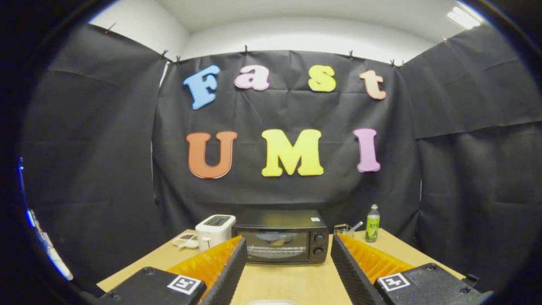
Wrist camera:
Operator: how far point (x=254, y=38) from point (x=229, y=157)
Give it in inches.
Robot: 47.2 inches
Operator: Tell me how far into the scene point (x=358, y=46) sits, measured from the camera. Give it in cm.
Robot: 121.5 centimetres
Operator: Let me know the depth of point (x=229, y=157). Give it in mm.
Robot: 1027 millimetres
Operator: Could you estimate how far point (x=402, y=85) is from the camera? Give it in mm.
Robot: 1050 millimetres
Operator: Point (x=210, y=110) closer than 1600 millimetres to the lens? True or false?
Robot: True
